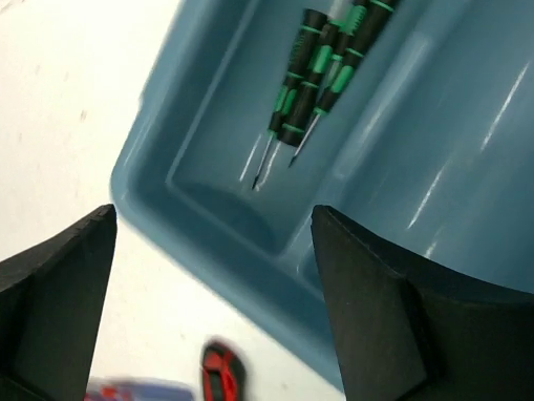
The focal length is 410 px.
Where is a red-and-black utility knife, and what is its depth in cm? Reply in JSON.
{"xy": [225, 374], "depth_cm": 35.4}
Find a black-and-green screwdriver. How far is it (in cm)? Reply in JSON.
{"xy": [383, 6], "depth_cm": 29.6}
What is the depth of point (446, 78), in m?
0.275
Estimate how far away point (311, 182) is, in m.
0.323
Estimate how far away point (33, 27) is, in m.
0.455
